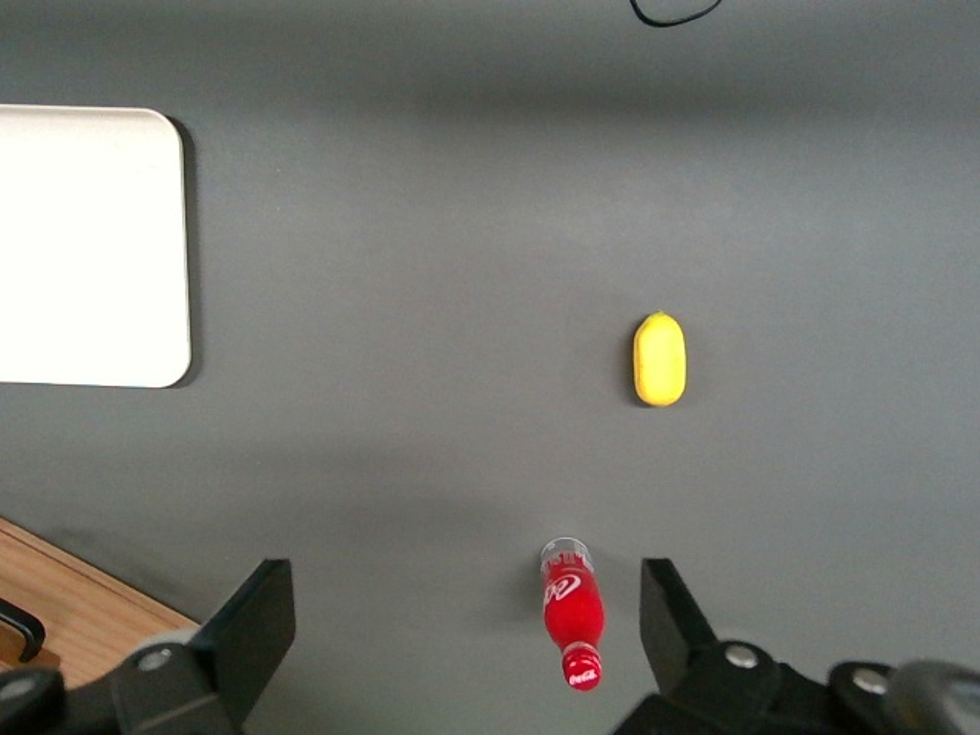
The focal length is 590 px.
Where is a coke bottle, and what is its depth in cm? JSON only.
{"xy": [573, 616], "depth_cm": 48.1}
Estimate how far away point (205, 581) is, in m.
0.63
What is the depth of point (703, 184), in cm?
56.1
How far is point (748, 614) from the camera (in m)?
0.62
